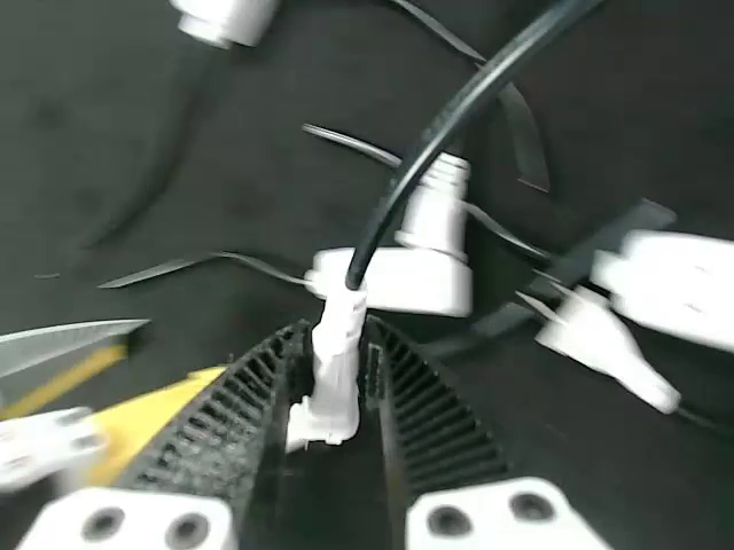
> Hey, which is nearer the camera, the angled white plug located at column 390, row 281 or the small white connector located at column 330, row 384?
small white connector
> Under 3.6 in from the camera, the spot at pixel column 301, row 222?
no
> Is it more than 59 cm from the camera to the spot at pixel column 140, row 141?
no
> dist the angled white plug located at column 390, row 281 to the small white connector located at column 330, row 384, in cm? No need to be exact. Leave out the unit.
7
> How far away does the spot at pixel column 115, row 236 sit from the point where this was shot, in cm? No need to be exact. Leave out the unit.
27
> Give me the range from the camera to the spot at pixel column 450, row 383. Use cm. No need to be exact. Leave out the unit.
10
